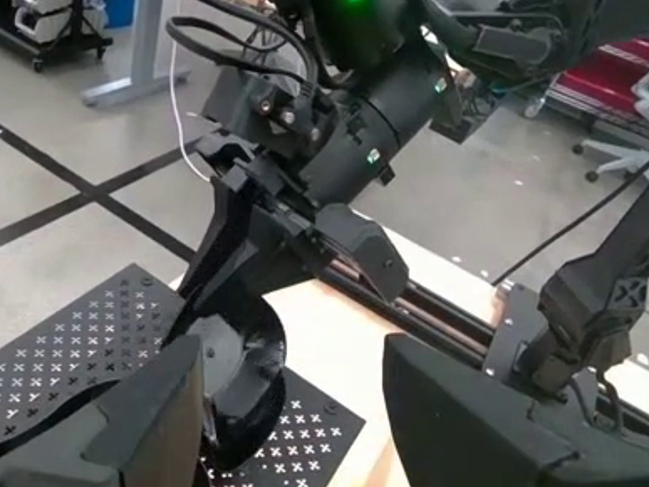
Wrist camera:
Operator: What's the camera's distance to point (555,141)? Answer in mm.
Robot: Its depth is about 3964 millimetres.
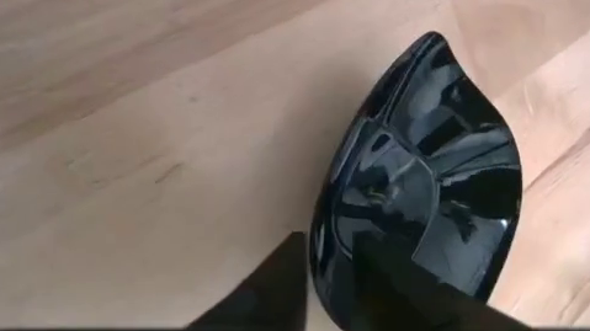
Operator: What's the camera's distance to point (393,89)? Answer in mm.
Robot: Its depth is about 112 millimetres.
